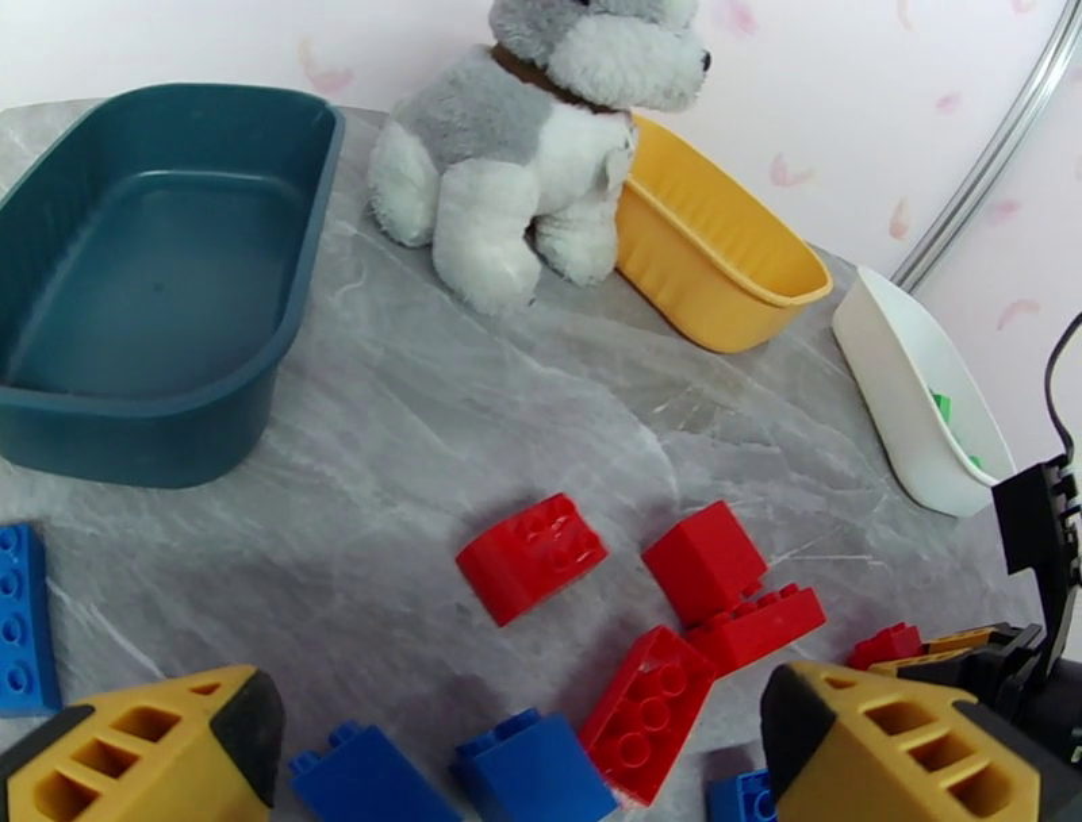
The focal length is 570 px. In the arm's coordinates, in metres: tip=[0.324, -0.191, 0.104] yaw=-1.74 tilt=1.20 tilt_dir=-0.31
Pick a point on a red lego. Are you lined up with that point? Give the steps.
Red lego: at (528, 557)
Where the gripper would land if it went straight down: (424, 752)
Gap right in the image: about 0.029 m
Gap up in the image: about 0.071 m
Image right, in the arm's axes = (cos(yaw), sin(yaw)) = (cos(-1.74), sin(-1.74)) = (-0.168, -0.986)
Image up, in the arm's axes = (-sin(yaw), cos(yaw)) = (0.986, -0.168)
Move = gap right * image right + gap up * image up = 0.029 * (-0.168, -0.986) + 0.071 * (0.986, -0.168) = (0.065, -0.041) m
New position = tip + move = (0.324, -0.191) + (0.065, -0.041) = (0.389, -0.232) m
Distance to move = sqrt(0.065^2 + (-0.041)^2) = 0.077 m
Lined up (within 0.02 m)? 0.077 >= 0.02, so no
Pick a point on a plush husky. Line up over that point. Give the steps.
Plush husky: at (505, 156)
Where the gripper would land if it went straight down: (424, 752)
Gap right in the image: about -0.007 m (measured in the arm's xy plane; from this camera angle, the point appears right of the landing spot)
Gap up in the image: about 0.242 m
Image right, in the arm's axes = (cos(yaw), sin(yaw)) = (cos(-1.74), sin(-1.74)) = (-0.168, -0.986)
Image up, in the arm's axes = (-sin(yaw), cos(yaw)) = (0.986, -0.168)
Move = gap right * image right + gap up * image up = -0.007 * (-0.168, -0.986) + 0.242 * (0.986, -0.168) = (0.240, -0.034) m
New position = tip + move = (0.324, -0.191) + (0.240, -0.034) = (0.564, -0.225) m
Distance to move = sqrt(0.240^2 + (-0.034)^2) = 0.242 m
Lined up before the move (within 0.02 m)? 0.242 >= 0.02, so no
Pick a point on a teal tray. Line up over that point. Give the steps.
Teal tray: at (160, 235)
Where the gripper would land if it went straight down: (424, 752)
Gap right in the image: about -0.181 m
Gap up in the image: about 0.218 m
Image right, in the arm's axes = (cos(yaw), sin(yaw)) = (cos(-1.74), sin(-1.74)) = (-0.168, -0.986)
Image up, in the arm's axes = (-sin(yaw), cos(yaw)) = (0.986, -0.168)
Move = gap right * image right + gap up * image up = -0.181 * (-0.168, -0.986) + 0.218 * (0.986, -0.168) = (0.245, 0.142) m
New position = tip + move = (0.324, -0.191) + (0.245, 0.142) = (0.569, -0.049) m
Distance to move = sqrt(0.245^2 + 0.142^2) = 0.283 m
Lined up before the move (within 0.02 m)? 0.283 >= 0.02, so no
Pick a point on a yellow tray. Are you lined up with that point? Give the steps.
Yellow tray: at (703, 249)
Where the gripper would land if it went straight down: (424, 752)
Gap right in the image: about 0.119 m
Gap up in the image: about 0.254 m
Image right, in the arm's axes = (cos(yaw), sin(yaw)) = (cos(-1.74), sin(-1.74)) = (-0.168, -0.986)
Image up, in the arm's axes = (-sin(yaw), cos(yaw)) = (0.986, -0.168)
Move = gap right * image right + gap up * image up = 0.119 * (-0.168, -0.986) + 0.254 * (0.986, -0.168) = (0.230, -0.160) m
New position = tip + move = (0.324, -0.191) + (0.230, -0.160) = (0.554, -0.351) m
Distance to move = sqrt(0.230^2 + (-0.160)^2) = 0.280 m
Lined up (within 0.02 m)? 0.280 >= 0.02, so no
